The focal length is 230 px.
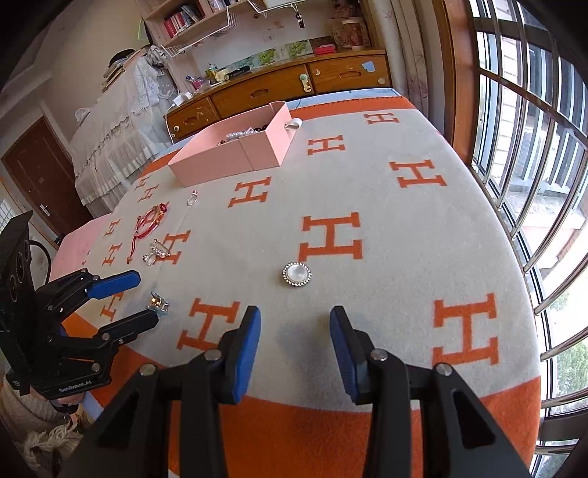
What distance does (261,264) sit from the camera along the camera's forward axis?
171 mm

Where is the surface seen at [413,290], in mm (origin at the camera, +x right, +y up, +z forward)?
(73, -23, 123)

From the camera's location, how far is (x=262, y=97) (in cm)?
85.0

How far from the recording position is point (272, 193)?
22.2 cm

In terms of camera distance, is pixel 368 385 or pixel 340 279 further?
pixel 340 279

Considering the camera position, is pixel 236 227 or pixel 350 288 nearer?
pixel 350 288

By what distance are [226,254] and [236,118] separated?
27.1cm

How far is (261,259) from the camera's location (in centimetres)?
17.4

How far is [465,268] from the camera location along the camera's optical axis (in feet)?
0.385

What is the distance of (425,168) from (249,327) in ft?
0.678

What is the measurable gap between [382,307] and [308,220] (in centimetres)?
9.5

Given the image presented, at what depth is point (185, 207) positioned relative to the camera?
0.268 meters

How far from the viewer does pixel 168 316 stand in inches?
6.61

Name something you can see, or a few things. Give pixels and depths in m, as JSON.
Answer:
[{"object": "round pearl brooch", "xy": [297, 274], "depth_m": 0.152}]

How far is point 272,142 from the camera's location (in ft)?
0.761

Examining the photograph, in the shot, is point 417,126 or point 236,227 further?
point 417,126

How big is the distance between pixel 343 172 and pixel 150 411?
0.230m

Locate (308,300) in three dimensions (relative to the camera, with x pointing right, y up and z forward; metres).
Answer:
(0.009, -0.030, 0.142)
